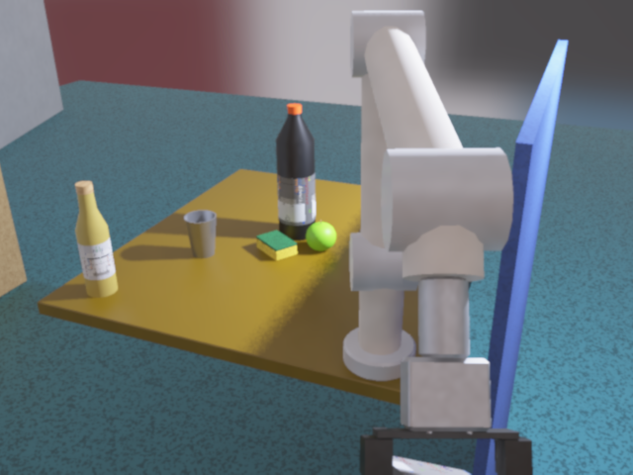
i need the depth for the bottle @ column 296, row 176
(in meters)

Roughly 1.43 meters from the viewpoint.

Could you estimate how far the point at column 378, row 326 is from the camera (meters)?

1.01 meters, roughly.

Please report the distance between the lens and the cup @ column 201, row 233. (in meters)

It's roughly 1.38 meters from the lens.

What is the depth value of the sponge @ column 276, row 244 (meters)?

1.41 meters, roughly.

How far does the camera sit from the point at column 309, row 231 (meters)?

The point at column 309, row 231 sits about 1.43 meters away.

Between the bottle @ column 296, row 176 and the sponge @ column 276, row 244, what's the distance (meters)?

It comes to 0.16 meters.

